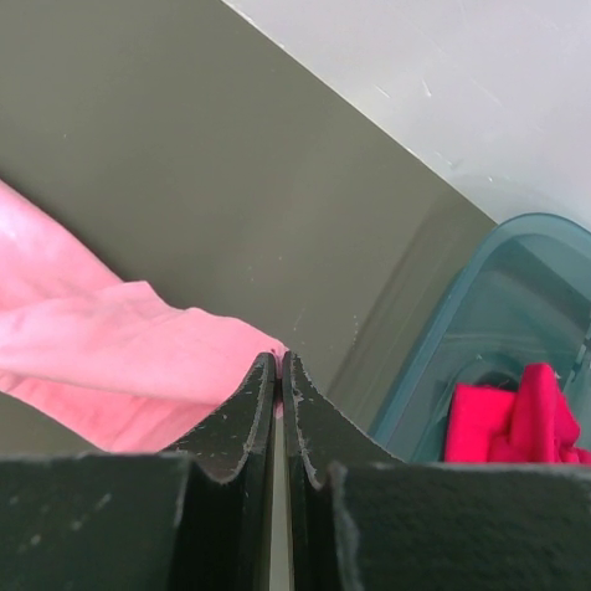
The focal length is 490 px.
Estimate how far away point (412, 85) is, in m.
0.360
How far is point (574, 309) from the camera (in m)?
0.457
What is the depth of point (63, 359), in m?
0.254
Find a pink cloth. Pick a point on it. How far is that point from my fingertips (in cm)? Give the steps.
Where the fingertips would meet: pixel (280, 363), depth ≈ 14.9 cm
Pink cloth: pixel (496, 426), depth ≈ 39.0 cm
Ahead = object depth - fingertip depth = 39.0 - 14.9 = 24.1 cm
Right of the fingertips ≈ 16.8 cm
Down from the fingertips ≈ 8.4 cm
Straight-line distance = sqrt(ahead^2 + right^2 + down^2) = sqrt(24.1^2 + 16.8^2 + 8.4^2) = 30.6 cm
